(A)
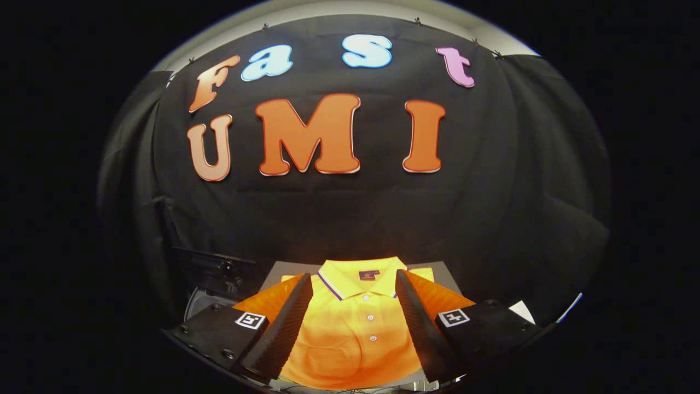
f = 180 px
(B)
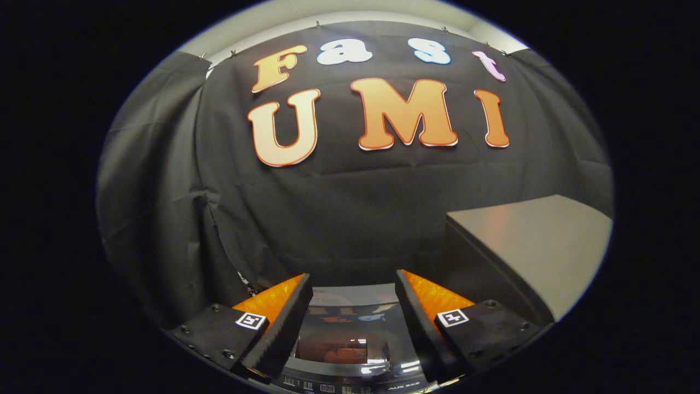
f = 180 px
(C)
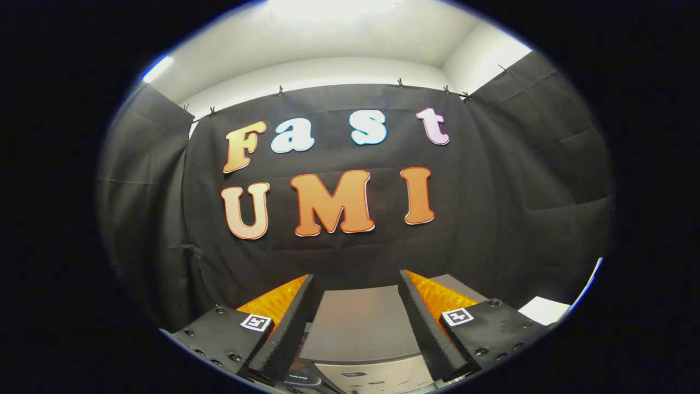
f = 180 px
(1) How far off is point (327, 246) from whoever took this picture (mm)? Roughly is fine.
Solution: about 788 mm
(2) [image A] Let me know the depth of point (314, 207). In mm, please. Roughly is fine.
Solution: about 691 mm
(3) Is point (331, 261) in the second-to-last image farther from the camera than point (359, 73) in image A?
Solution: yes
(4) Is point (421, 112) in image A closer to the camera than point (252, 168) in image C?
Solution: yes
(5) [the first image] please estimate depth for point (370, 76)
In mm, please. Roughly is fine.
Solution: about 496 mm
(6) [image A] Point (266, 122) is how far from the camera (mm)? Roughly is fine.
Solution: about 550 mm
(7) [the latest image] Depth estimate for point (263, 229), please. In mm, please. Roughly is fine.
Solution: about 778 mm
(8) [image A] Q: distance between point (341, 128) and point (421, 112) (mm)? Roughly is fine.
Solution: about 313 mm
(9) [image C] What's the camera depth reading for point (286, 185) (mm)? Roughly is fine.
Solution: about 809 mm
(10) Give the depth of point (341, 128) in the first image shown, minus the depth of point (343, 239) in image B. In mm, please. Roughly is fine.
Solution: -92 mm
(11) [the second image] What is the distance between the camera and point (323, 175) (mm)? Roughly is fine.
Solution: about 620 mm
